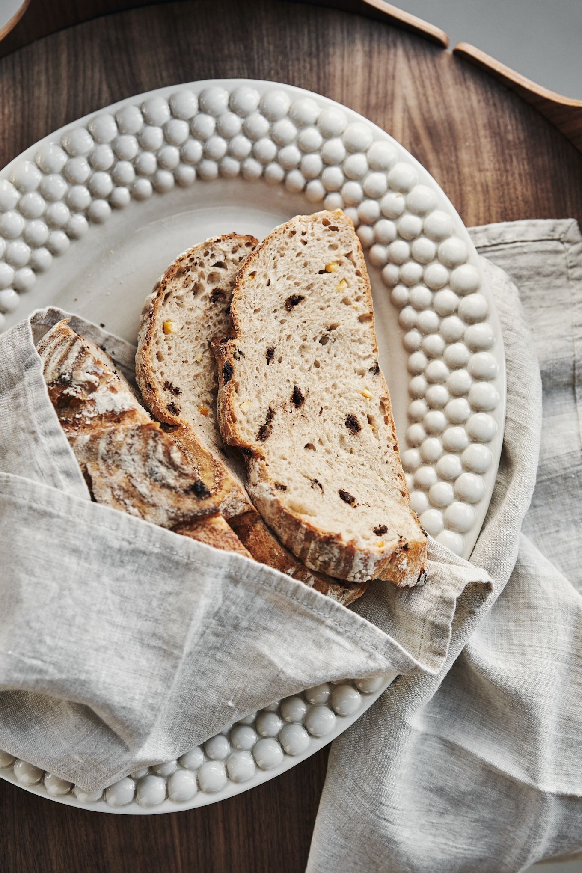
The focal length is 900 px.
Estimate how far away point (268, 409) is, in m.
0.38
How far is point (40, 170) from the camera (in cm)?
38.8
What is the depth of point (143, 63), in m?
0.40
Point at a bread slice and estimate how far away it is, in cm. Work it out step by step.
Location: (317, 406)
Opposite edges: (277, 228), (356, 579)
Apparent size = √((356 - 277)² + (579 - 228)²) = 360 px
Actual size ≈ 15.5 cm
Distance = focal length · actual size / apparent size = 900 · 15.5 / 360 = 38.8 cm
